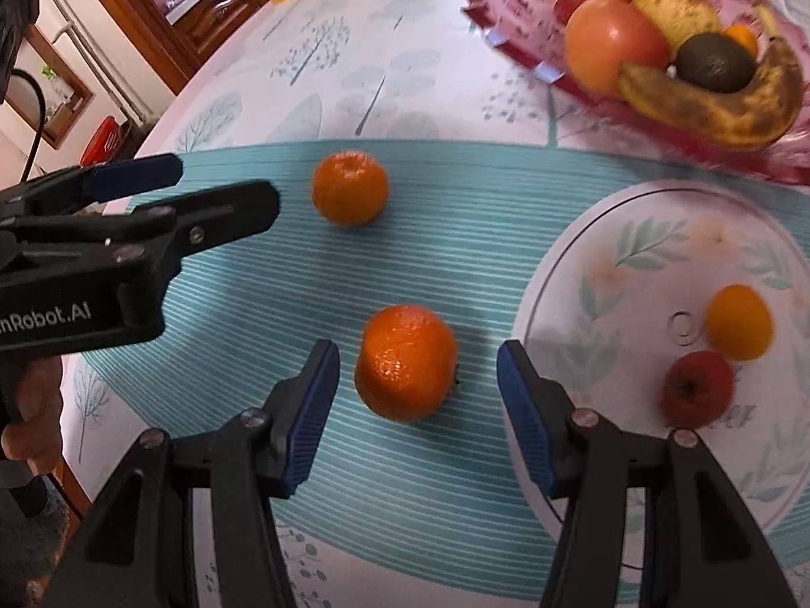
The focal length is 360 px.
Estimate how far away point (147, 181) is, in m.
0.146
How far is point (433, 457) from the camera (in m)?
0.136
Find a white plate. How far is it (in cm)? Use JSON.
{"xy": [614, 304], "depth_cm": 14.5}
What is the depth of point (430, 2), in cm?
31.3
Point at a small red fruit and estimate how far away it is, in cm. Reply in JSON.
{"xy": [699, 381], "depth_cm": 9.7}
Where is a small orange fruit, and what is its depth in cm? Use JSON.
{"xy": [404, 373], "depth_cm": 11.9}
